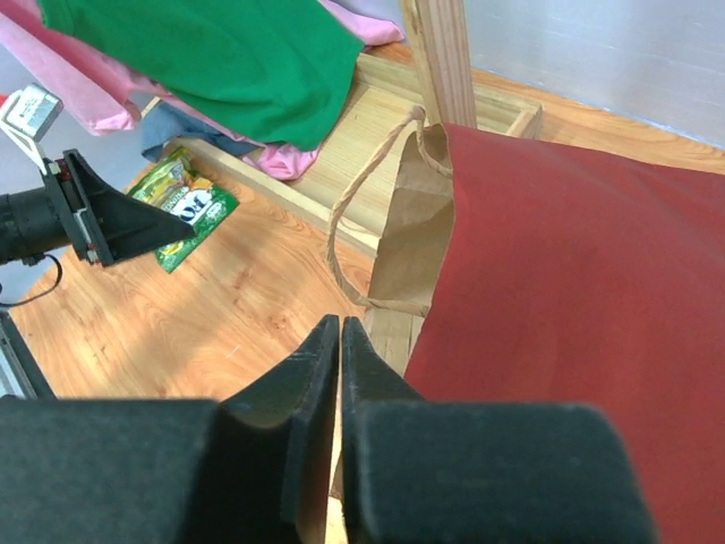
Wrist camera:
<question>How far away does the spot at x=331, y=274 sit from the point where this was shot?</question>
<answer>21.1 inches</answer>
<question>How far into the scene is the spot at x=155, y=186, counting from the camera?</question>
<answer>26.2 inches</answer>
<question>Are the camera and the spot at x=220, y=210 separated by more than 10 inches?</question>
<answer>yes</answer>
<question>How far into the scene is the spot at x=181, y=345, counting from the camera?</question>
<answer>22.1 inches</answer>
